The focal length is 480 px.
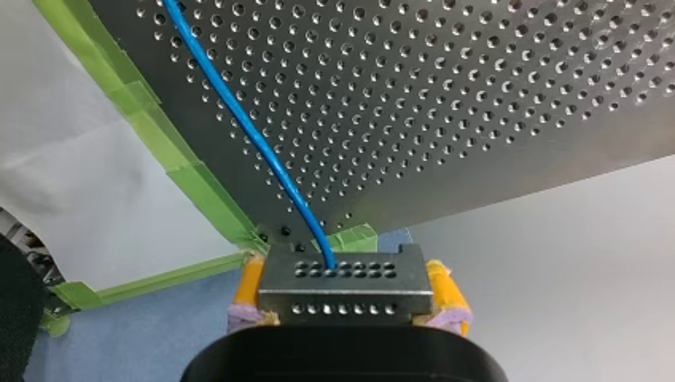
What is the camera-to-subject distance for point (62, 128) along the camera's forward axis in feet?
1.500

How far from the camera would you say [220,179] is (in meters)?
0.473

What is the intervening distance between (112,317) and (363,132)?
1.722 feet

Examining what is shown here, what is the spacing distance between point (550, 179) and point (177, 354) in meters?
0.582

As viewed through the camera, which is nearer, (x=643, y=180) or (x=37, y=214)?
(x=643, y=180)

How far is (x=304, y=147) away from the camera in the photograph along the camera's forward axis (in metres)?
0.435

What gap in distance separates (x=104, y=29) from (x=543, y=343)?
698 millimetres

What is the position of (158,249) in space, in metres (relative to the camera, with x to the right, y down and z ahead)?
(-0.212, 0.052, 0.563)

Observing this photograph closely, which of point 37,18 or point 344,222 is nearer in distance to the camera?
point 37,18

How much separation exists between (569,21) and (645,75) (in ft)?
0.255

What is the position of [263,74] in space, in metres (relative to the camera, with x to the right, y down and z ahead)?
(-0.062, -0.106, 0.392)

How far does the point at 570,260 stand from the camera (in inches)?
24.21

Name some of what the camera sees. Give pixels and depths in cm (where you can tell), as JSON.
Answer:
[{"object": "connector", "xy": [343, 282]}, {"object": "green tape", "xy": [190, 171], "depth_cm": 46.9}]

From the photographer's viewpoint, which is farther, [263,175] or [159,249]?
[159,249]

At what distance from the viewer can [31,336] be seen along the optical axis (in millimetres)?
635

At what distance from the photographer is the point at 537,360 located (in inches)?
29.55

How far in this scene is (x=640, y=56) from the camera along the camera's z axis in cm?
35.0

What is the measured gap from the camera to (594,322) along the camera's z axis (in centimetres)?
69.3
